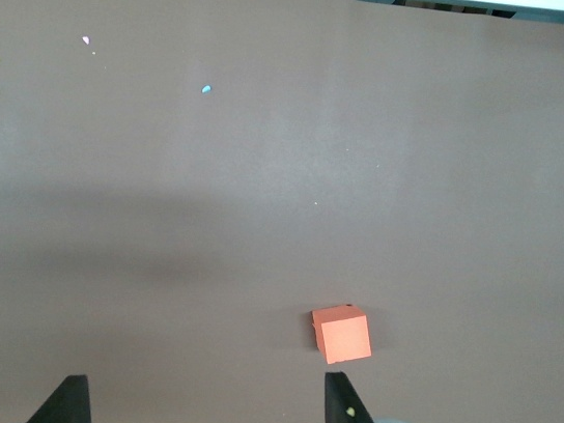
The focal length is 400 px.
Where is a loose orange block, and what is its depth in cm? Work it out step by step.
Pixel: (343, 334)
Edges: (337, 306), (347, 359)
Span in the image = sqrt((347 - 337)**2 + (359 - 306)**2) = 54 px
True span ~ 7.5 cm
Depth = focal length * true span / span in the image = 400 * 7.5 / 54 = 55.6 cm
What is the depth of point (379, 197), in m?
0.575
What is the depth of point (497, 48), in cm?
54.9
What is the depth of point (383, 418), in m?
0.619
